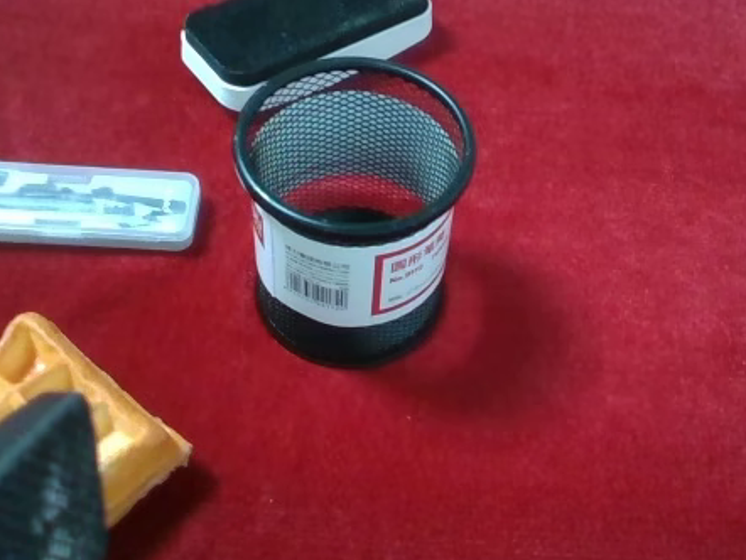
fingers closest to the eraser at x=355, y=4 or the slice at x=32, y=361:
the slice
